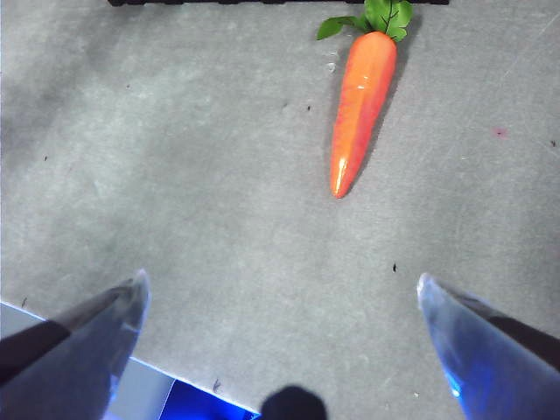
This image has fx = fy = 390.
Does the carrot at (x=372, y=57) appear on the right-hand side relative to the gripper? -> Yes
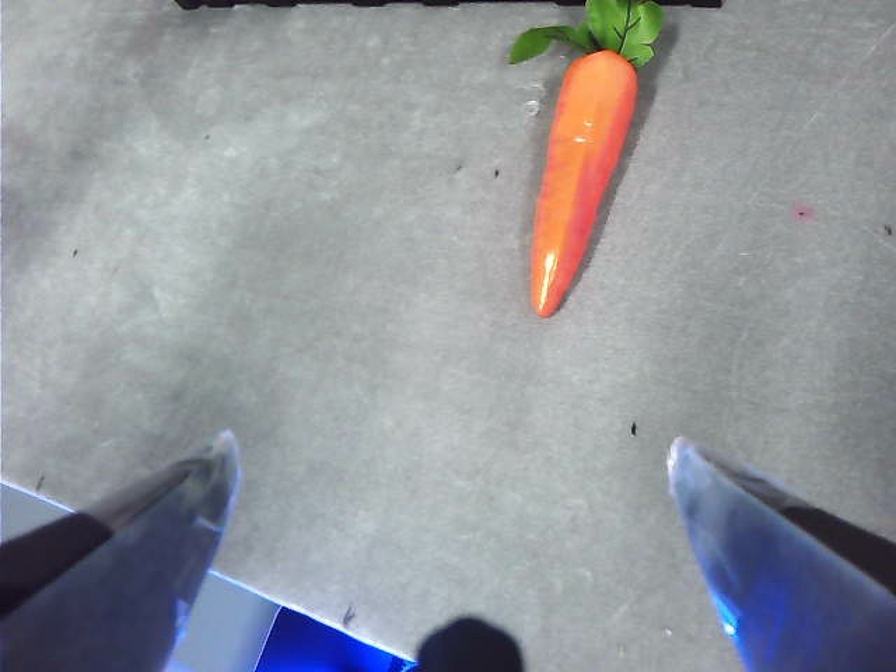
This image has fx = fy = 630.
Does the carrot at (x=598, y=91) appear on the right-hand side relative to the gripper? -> Yes
